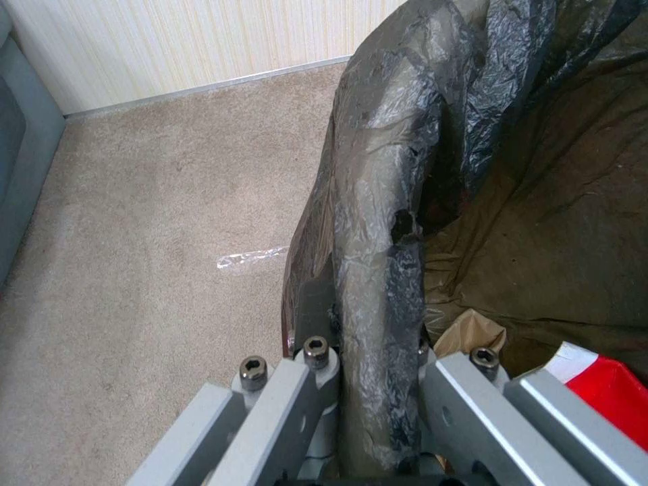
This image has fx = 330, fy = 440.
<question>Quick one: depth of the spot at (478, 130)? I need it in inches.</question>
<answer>4.6 in</answer>
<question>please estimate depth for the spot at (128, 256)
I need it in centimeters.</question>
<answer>65.5 cm</answer>
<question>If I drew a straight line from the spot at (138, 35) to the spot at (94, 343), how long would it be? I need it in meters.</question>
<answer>0.524 m</answer>
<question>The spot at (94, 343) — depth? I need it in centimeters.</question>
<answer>57.3 cm</answer>
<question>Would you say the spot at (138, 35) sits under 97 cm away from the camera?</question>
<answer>yep</answer>
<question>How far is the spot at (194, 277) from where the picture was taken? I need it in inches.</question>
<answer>24.7 in</answer>
